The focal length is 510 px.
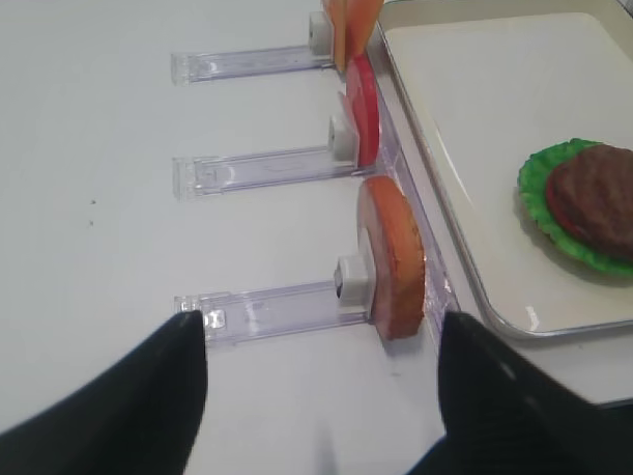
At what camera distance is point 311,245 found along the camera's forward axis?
37.2 centimetres

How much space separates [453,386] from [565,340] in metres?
0.26

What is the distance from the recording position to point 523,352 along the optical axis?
329mm

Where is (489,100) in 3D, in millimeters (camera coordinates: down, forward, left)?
(-125, 460, -158)

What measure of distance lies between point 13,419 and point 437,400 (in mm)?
250

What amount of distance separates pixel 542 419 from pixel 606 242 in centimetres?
29.8

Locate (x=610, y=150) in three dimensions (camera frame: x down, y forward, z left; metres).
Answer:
(-0.062, 0.363, -0.211)

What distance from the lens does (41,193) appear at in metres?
0.40

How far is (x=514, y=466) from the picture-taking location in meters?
0.08

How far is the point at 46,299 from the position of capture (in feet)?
1.14

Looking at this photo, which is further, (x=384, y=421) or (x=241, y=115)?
(x=241, y=115)

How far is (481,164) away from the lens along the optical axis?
1.367 feet

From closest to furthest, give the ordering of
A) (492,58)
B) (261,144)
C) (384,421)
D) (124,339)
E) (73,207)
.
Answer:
(384,421) < (124,339) < (73,207) < (261,144) < (492,58)

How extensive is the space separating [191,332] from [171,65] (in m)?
0.43

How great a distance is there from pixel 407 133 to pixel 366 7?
0.11m

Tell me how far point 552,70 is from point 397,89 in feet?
0.51

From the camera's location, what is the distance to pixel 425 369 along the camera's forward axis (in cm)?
32.3

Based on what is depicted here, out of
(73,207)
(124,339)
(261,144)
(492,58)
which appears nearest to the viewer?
(124,339)

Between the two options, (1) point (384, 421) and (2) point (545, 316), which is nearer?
(1) point (384, 421)

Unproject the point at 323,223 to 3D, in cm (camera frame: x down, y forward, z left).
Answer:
(-1.1, 38.3, -0.5)

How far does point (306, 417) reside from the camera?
1.002ft

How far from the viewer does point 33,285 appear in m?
0.35
